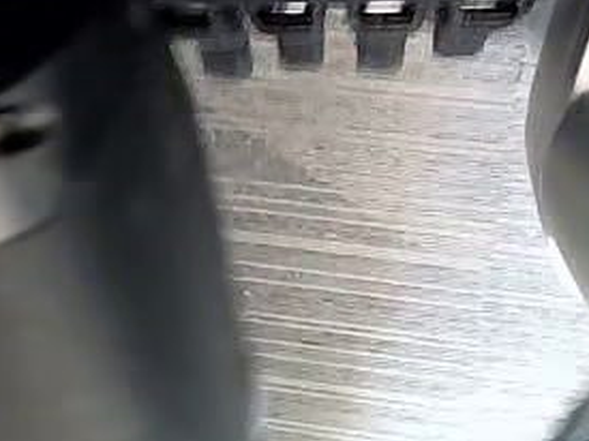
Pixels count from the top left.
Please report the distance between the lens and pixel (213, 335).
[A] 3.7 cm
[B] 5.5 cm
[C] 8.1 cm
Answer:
[C] 8.1 cm
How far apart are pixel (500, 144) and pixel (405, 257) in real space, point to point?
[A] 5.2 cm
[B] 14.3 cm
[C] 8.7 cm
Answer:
[B] 14.3 cm
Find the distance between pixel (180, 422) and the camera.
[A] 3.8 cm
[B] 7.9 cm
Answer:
[B] 7.9 cm
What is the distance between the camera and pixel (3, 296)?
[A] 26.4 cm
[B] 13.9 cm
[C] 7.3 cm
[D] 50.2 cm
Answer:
[C] 7.3 cm
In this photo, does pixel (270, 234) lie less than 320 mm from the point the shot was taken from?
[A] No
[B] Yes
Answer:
[A] No
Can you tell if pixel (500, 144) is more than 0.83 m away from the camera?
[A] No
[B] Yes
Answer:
[A] No
